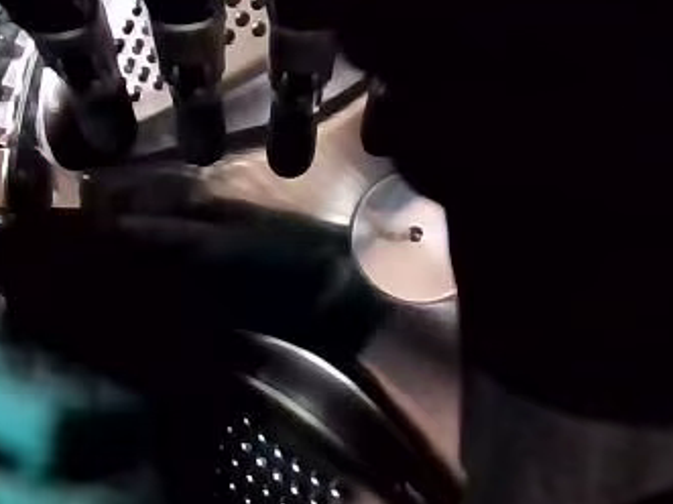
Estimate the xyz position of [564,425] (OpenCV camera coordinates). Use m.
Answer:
(0.034, 0.026, 0.098)

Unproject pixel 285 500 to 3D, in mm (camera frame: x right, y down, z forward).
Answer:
(-36, 171, 422)

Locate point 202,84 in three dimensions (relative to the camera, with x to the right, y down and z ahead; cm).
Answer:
(-3.3, -4.1, 14.6)

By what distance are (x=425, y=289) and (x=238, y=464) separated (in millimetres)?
184

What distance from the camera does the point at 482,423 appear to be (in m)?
0.121

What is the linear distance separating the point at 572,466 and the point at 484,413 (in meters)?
0.022

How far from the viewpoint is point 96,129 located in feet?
0.431

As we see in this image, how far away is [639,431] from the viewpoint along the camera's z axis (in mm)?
90

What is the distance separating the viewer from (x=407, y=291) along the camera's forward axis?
378 mm

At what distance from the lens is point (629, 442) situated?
0.299ft

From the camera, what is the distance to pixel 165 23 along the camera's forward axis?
0.120 m

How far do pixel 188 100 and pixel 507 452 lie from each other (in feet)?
0.351

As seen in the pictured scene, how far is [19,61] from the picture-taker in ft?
1.225

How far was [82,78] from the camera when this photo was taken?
0.133 metres

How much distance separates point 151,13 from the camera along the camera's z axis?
0.379 feet
